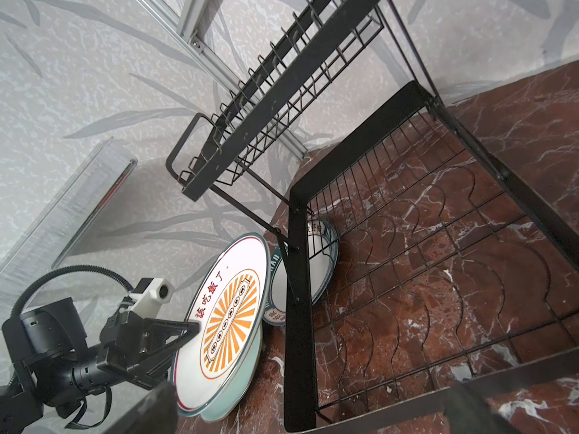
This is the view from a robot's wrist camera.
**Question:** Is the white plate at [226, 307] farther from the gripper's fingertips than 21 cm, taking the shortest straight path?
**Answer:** yes

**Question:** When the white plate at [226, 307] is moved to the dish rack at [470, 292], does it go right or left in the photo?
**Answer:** right

